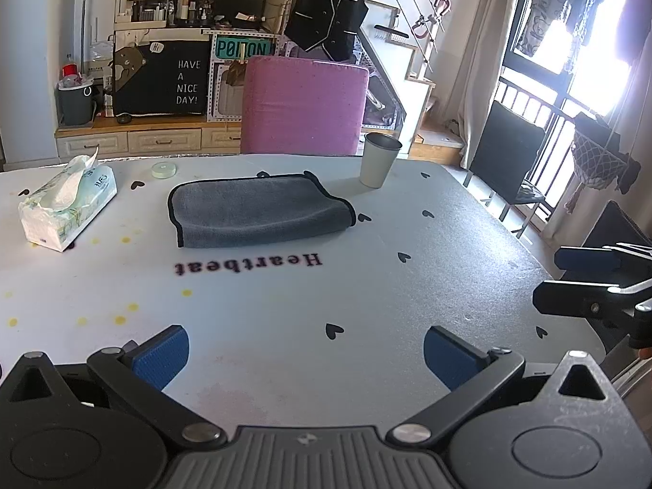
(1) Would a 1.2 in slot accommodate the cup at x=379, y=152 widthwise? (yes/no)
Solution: no
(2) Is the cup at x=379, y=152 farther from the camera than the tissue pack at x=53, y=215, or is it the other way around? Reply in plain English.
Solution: The more distant is the cup.
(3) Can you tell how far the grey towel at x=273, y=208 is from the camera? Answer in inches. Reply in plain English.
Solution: Depth: 24.1 in.
